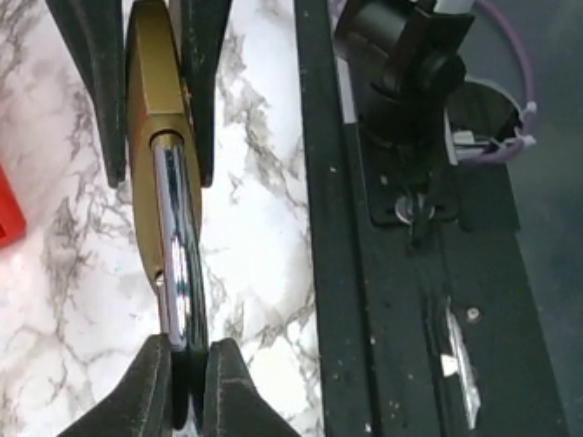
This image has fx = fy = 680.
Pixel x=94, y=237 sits five hundred fifty-four millimetres from the camera.
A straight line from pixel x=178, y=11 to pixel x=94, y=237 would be four hundred two millimetres long.
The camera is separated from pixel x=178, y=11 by one hundred eighty-two millimetres.
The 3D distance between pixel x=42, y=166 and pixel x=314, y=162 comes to two hundred forty-one millimetres.
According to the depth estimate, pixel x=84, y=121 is six hundred twenty-six millimetres from the camera.
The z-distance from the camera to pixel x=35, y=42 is six hundred eighty-eight millimetres.
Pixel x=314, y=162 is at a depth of five hundred ninety-two millimetres.
